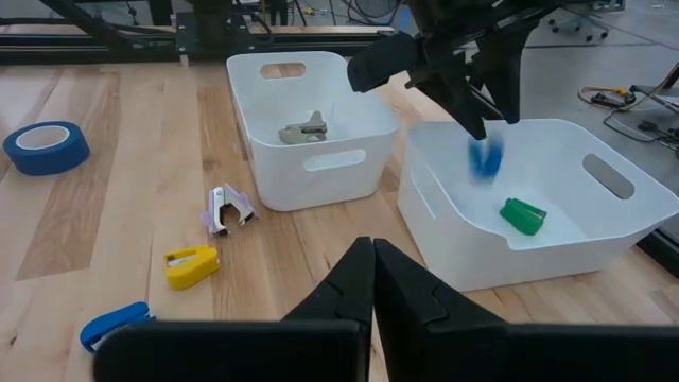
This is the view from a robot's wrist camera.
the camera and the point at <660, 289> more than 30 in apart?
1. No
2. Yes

1

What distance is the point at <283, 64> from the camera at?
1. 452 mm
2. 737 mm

1

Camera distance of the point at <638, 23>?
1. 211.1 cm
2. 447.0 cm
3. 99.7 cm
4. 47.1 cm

2

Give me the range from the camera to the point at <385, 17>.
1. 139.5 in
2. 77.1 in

1

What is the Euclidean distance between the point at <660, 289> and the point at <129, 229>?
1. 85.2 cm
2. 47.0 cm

2

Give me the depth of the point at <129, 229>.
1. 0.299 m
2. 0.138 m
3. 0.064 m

1

